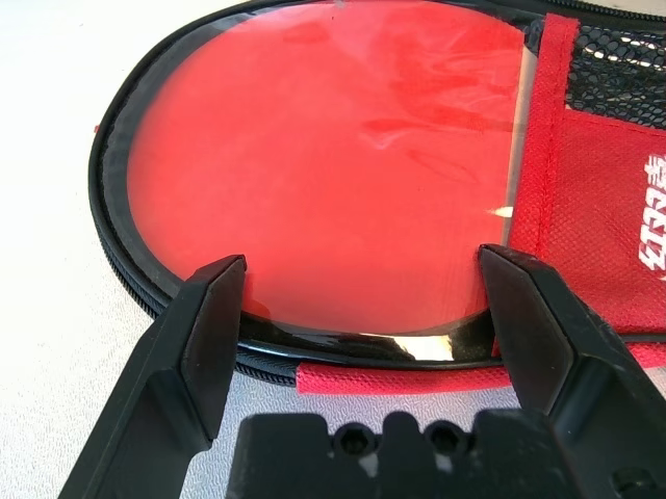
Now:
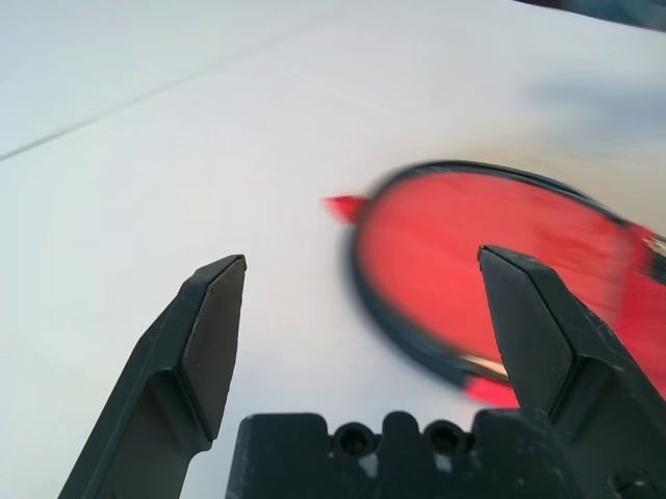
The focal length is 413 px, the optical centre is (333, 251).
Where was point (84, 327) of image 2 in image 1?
out of view
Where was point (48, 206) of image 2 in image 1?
out of view
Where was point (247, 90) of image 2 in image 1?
out of view
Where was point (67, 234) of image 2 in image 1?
out of view
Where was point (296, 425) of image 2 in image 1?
on the gripper
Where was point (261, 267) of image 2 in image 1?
out of view
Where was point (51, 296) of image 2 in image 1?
out of view
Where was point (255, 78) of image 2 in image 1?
out of view
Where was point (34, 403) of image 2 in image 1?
out of view
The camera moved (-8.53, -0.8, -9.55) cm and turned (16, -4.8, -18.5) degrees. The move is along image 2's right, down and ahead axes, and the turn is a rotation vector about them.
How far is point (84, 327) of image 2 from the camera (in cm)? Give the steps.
In image 1: out of view, so can't triangulate
Depth by eye ≈ 21.6 cm
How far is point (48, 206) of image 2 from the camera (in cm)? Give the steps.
In image 1: out of view, so can't triangulate
Depth by eye ≈ 28.1 cm
